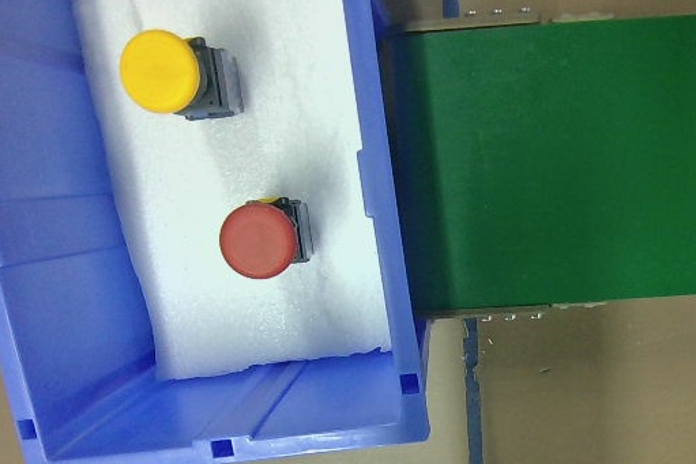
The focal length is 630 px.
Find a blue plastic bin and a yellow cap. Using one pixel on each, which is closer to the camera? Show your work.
Blue plastic bin: at (90, 406), depth: about 34.7 cm
Yellow cap: at (161, 75), depth: about 30.0 cm
Compare the depths: 30.0 < 34.7
Closer: yellow cap
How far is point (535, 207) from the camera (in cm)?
34.3
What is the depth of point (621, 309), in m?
0.425
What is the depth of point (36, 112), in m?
0.332
